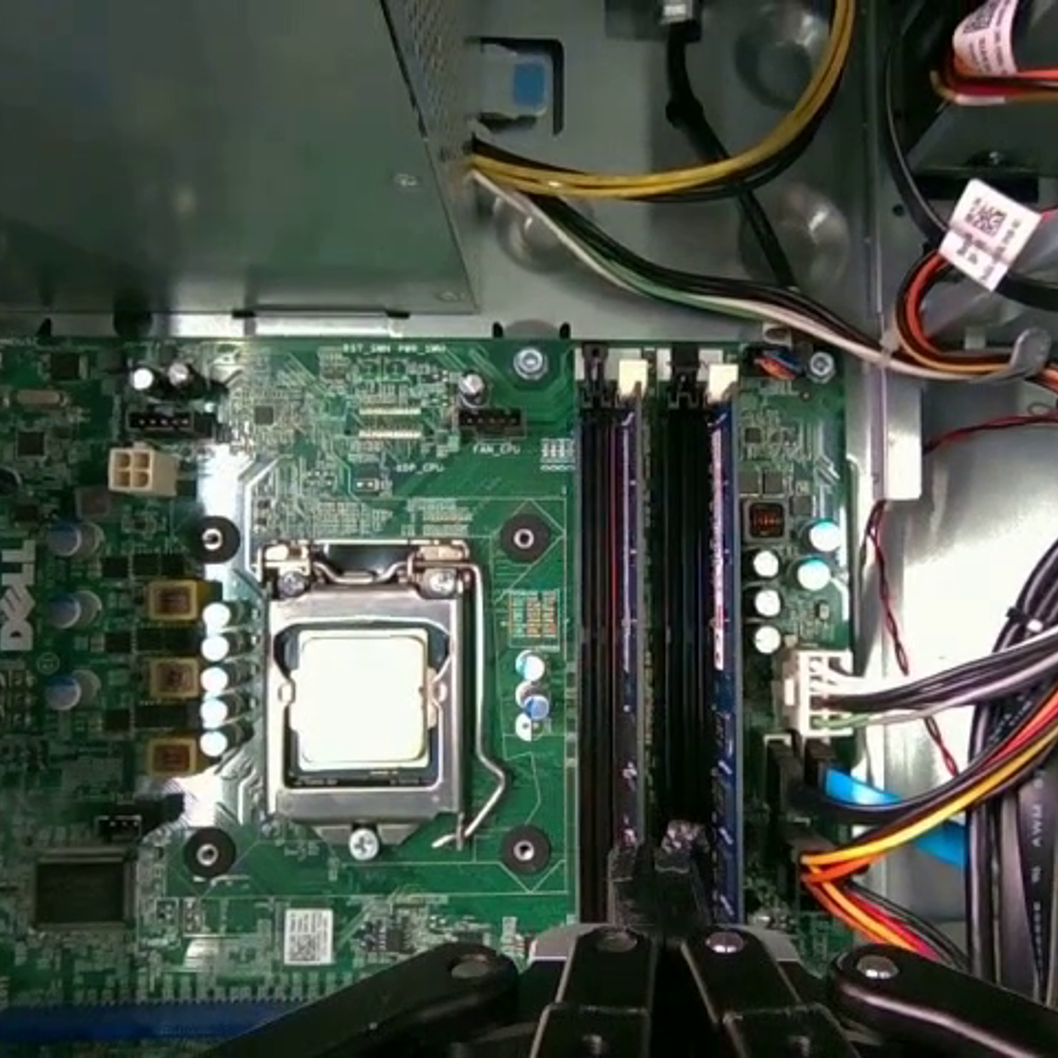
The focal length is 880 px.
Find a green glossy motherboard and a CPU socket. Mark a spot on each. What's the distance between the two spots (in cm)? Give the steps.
Green glossy motherboard: at (236, 605), depth ≈ 20.8 cm
CPU socket: at (373, 682), depth ≈ 20.5 cm
Gap across the image ≈ 3.8 cm
Depth gap = 20.8 − 20.5 = 0.3 cm
Total distance = √(gap across the image² + depth gap²) = √(3.8² + 0.3²) = 3.8 cm
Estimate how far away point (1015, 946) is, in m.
0.16
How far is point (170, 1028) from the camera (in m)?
0.20
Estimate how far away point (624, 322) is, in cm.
22.7
